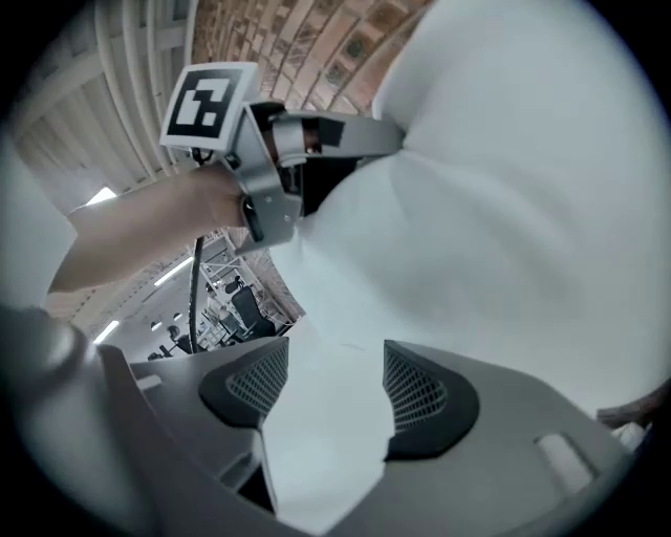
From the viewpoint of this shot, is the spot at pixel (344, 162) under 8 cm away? no
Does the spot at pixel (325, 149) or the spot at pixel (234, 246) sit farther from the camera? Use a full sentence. Out of the spot at pixel (325, 149) and the spot at pixel (234, 246), the one further from the camera is the spot at pixel (234, 246).
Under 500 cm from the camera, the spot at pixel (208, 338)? yes
